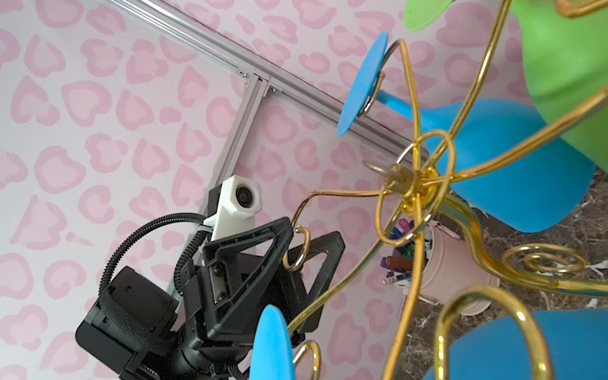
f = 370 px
I'd like the distance from the camera to the point at 116,326. Roughly is fine. Write numbers in words. thirty centimetres
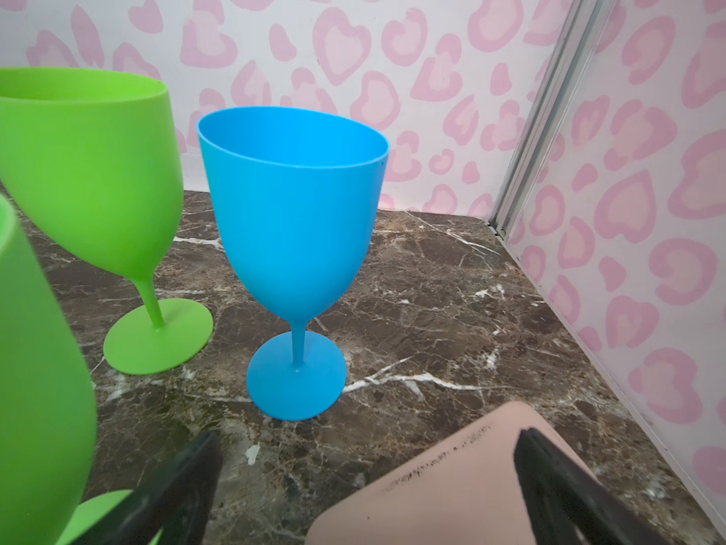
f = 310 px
I'd like the distance from the camera to the point at 723,45. Roughly is fine. Write numbers in words. twenty-six centimetres
